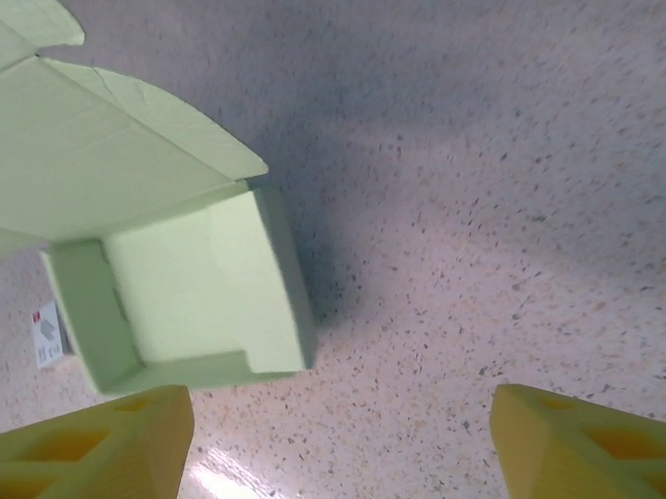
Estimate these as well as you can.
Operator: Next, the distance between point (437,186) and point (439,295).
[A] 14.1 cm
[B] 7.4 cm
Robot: [B]
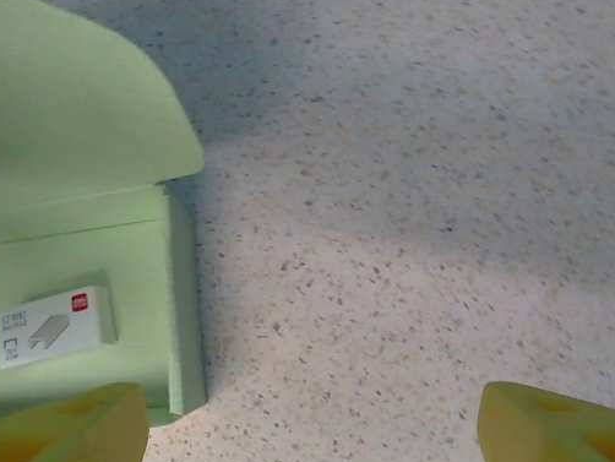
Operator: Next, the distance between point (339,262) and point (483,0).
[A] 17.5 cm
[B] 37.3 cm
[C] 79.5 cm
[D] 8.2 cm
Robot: [A]
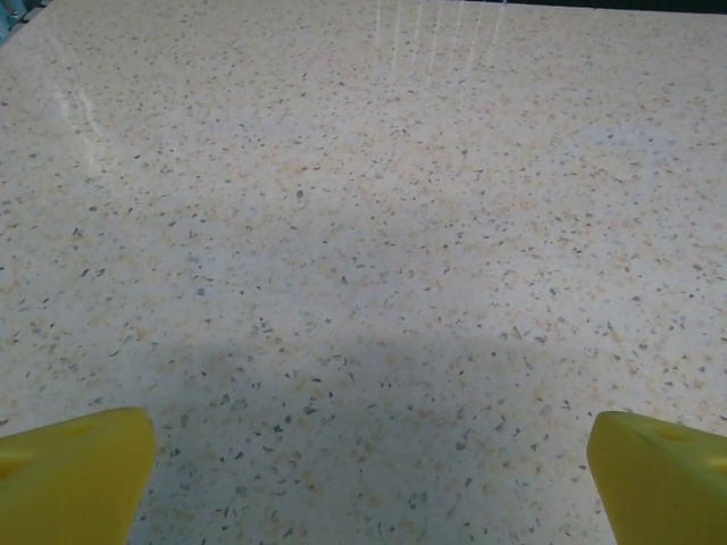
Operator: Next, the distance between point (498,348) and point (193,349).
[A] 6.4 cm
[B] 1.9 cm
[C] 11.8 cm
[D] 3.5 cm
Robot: [C]
